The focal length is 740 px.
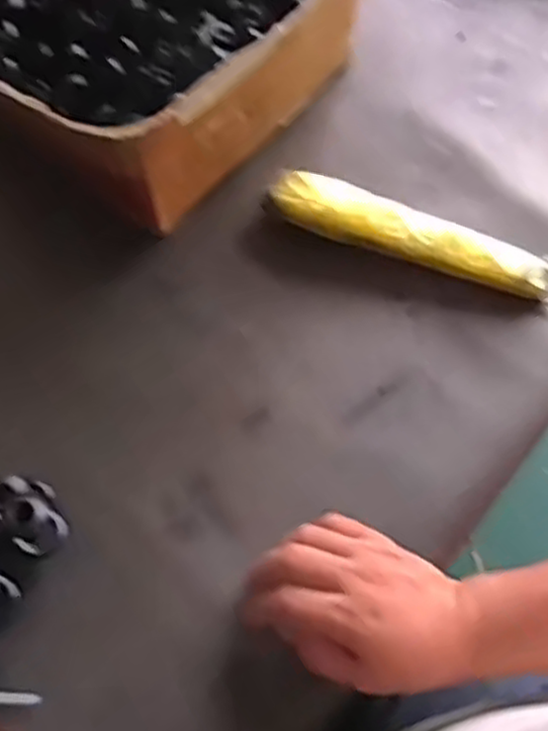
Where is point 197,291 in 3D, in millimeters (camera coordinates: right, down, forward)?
(-65, -64, 626)

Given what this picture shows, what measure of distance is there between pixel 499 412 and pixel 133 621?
1.024ft

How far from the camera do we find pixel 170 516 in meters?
0.539

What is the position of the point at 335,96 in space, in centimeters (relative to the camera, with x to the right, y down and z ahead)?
(5.8, -25.6, 69.3)

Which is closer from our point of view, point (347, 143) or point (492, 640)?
point (492, 640)

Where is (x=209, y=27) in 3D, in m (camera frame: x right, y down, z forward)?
(-0.056, -0.294, 0.627)

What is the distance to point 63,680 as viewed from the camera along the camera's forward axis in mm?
488

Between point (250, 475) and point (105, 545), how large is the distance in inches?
4.48

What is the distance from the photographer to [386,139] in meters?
0.675

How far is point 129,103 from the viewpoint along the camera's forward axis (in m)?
0.610

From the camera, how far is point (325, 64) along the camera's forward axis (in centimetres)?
64.2

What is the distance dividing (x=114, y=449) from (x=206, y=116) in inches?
10.47

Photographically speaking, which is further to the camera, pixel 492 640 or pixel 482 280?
pixel 482 280

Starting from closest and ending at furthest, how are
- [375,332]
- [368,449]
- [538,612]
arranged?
[538,612], [368,449], [375,332]

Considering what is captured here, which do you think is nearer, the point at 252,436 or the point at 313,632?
the point at 313,632

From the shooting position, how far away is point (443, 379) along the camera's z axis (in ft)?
1.943

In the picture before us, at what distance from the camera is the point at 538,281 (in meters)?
0.608

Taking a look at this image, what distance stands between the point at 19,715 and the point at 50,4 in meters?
0.528

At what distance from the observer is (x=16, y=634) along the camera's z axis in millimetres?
487

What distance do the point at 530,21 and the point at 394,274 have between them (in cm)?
35.4

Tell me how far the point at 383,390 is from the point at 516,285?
14.3 centimetres

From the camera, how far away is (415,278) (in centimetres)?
62.5

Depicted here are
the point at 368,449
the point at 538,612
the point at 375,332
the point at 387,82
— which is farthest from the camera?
the point at 387,82
